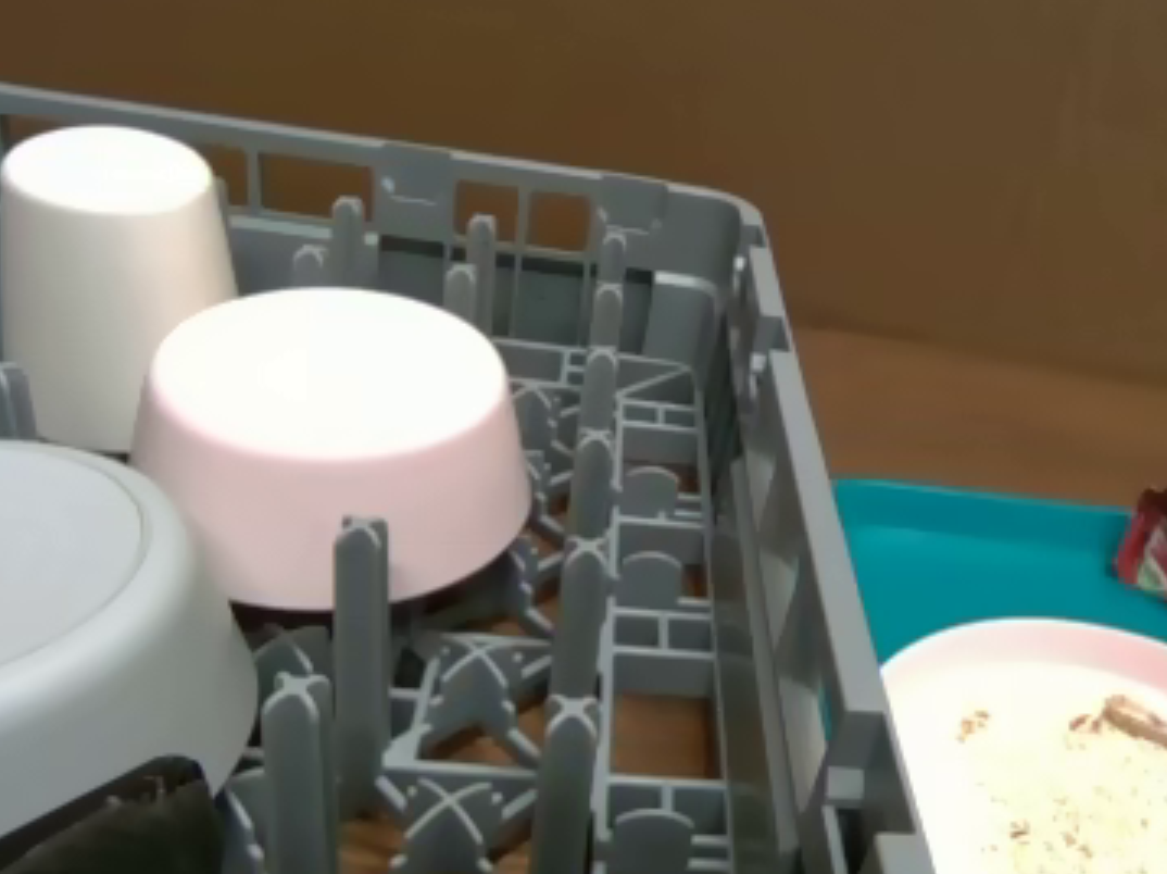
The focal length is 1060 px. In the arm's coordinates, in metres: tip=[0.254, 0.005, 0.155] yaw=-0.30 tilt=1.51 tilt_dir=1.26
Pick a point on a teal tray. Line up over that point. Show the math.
Teal tray: at (969, 556)
Where the gripper would land: below the picture
Error right in the picture ≈ 0.132 m
Error up in the picture ≈ 0.295 m
Picture right, in the arm's axes = (cos(yaw), sin(yaw)) = (cos(-0.30), sin(-0.30)) = (0.955, -0.296)
Picture up, in the arm's axes = (-sin(yaw), cos(yaw)) = (0.296, 0.955)
Move = error right · picture right + error up · picture up = 0.132 · (0.955, -0.296) + 0.295 · (0.296, 0.955) = (0.213, 0.243) m
Target = tip + move = (0.254, 0.005) + (0.213, 0.243) = (0.467, 0.248) m
Length of the move = √(0.213² + 0.243²) = 0.323 m
Lined up before moving (within 0.02 m)? 0.323 ≥ 0.02, so no
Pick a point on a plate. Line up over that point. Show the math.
Plate: at (999, 657)
Where the gripper would land: below the picture
Error right in the picture ≈ 0.116 m
Error up in the picture ≈ 0.203 m
Picture right, in the arm's axes = (cos(yaw), sin(yaw)) = (cos(-0.30), sin(-0.30)) = (0.955, -0.296)
Picture up, in the arm's axes = (-sin(yaw), cos(yaw)) = (0.296, 0.955)
Move = error right · picture right + error up · picture up = 0.116 · (0.955, -0.296) + 0.203 · (0.296, 0.955) = (0.171, 0.160) m
Target = tip + move = (0.254, 0.005) + (0.171, 0.160) = (0.425, 0.165) m
Length of the move = √(0.171² + 0.160²) = 0.234 m
Lined up before moving (within 0.02 m)? 0.234 ≥ 0.02, so no
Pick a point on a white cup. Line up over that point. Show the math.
White cup: at (115, 229)
Where the gripper would land: below the picture
Error right in the picture ≈ -0.174 m
Error up in the picture ≈ 0.235 m
Picture right, in the arm's axes = (cos(yaw), sin(yaw)) = (cos(-0.30), sin(-0.30)) = (0.955, -0.296)
Picture up, in the arm's axes = (-sin(yaw), cos(yaw)) = (0.296, 0.955)
Move = error right · picture right + error up · picture up = -0.174 · (0.955, -0.296) + 0.235 · (0.296, 0.955) = (-0.097, 0.276) m
Target = tip + move = (0.254, 0.005) + (-0.097, 0.276) = (0.157, 0.281) m
Length of the move = √((-0.097)² + 0.276²) = 0.293 m
Lined up before moving (within 0.02 m)? 0.293 ≥ 0.02, so no
